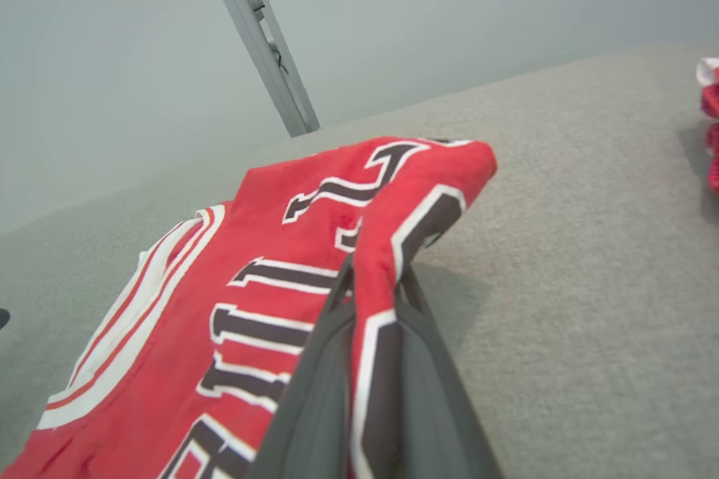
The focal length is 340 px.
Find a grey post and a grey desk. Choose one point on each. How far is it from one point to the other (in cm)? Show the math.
Grey post: at (271, 65), depth ~ 60.9 cm
Grey desk: at (594, 310), depth ~ 14.0 cm
Offset across the image ~ 45.1 cm
Depth offset = 60.9 - 14.0 = 46.9 cm
Total distance = sqrt(offset across the image**2 + depth offset**2) = sqrt(45.1**2 + 46.9**2) = 65.1 cm
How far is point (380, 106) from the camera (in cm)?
65.6
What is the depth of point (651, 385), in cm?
11.7
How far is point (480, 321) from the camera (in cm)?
14.9
